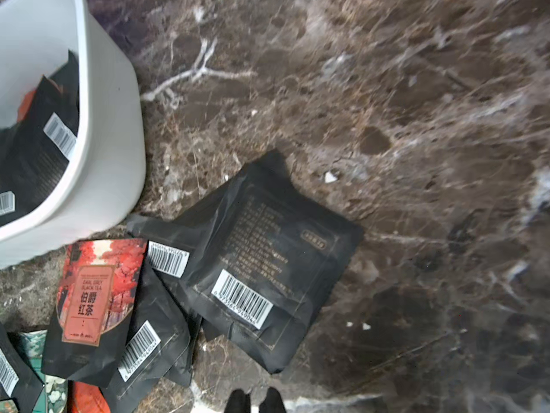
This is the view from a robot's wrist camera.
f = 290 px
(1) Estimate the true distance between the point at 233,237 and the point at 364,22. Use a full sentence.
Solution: From the point at 233,237 to the point at 364,22 it is 14.6 centimetres.
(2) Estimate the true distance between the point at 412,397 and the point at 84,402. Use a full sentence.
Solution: From the point at 412,397 to the point at 84,402 it is 19.9 centimetres.
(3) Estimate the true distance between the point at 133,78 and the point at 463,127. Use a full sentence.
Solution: From the point at 133,78 to the point at 463,127 it is 22.0 centimetres.
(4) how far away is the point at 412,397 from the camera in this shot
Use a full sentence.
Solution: The range from the camera to the point at 412,397 is 13.7 centimetres.
